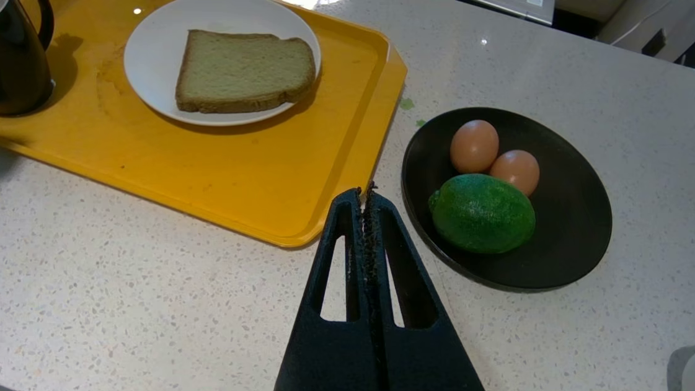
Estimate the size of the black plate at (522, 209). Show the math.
Physical size ~ 19.9 cm
Edge pixels: (406, 151), (605, 250)
Size in pixels = sqrt((605 - 406)**2 + (250 - 151)**2) = 222 px
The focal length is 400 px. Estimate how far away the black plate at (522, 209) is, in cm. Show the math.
Depth = focal length * physical size / size in pixels = 400 * 19.9 / 222 = 35.9 cm
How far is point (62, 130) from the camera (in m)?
0.38
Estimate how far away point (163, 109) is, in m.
0.38
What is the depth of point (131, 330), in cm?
30.3
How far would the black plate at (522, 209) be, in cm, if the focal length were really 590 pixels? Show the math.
Depth = focal length * physical size / size in pixels = 590 * 19.9 / 222 = 52.9 cm
